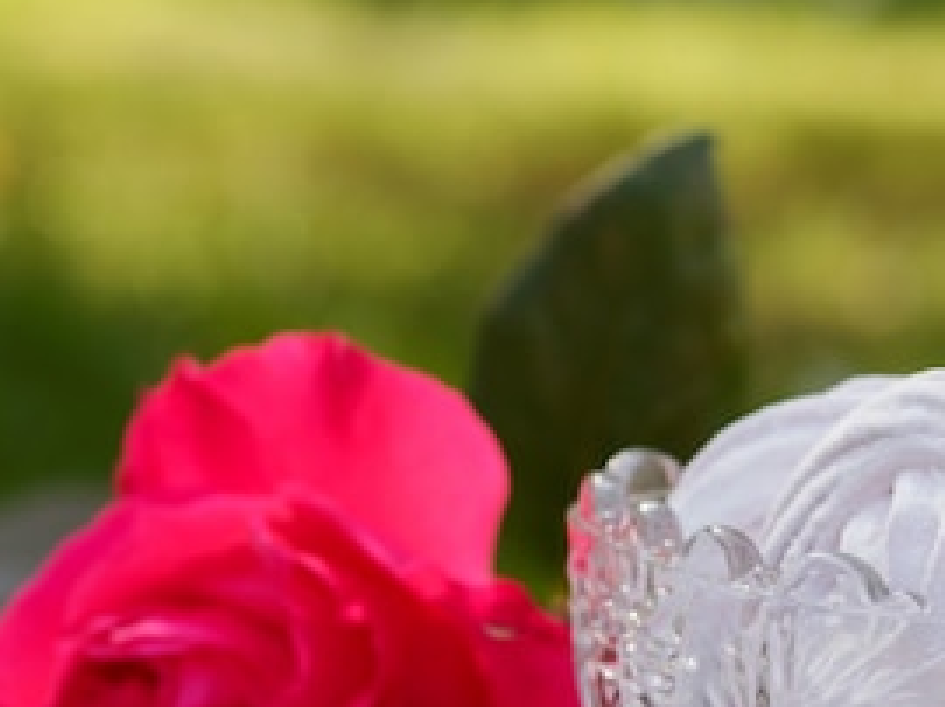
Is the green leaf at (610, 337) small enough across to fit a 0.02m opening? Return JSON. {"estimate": false}
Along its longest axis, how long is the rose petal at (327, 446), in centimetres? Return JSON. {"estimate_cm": 5.0}
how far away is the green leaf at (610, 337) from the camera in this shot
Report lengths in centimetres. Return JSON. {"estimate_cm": 65.9}
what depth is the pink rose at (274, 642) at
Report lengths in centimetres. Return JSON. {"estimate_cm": 61.4}
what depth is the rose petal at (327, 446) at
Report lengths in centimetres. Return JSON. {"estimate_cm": 62.7}
